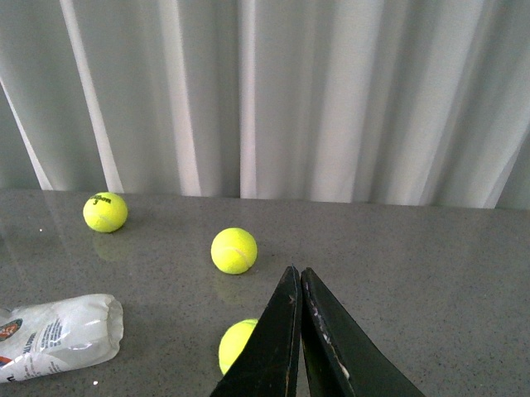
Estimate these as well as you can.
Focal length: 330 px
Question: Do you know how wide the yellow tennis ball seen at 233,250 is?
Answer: 2.6 inches

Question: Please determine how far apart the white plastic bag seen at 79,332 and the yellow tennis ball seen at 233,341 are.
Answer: 6.4 inches

